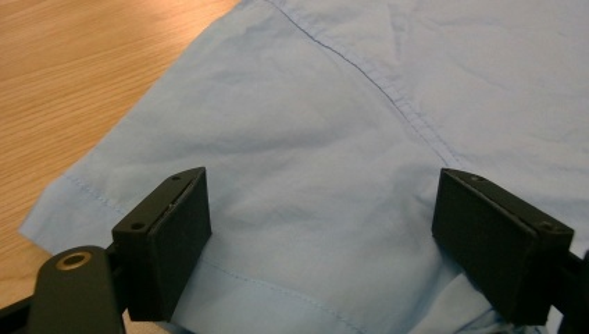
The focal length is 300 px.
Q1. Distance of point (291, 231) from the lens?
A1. 10.3 centimetres

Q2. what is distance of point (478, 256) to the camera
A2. 7.2 centimetres

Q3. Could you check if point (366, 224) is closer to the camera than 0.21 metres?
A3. yes

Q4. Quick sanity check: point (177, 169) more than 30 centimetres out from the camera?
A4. no

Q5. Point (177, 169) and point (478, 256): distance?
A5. 10.1 centimetres

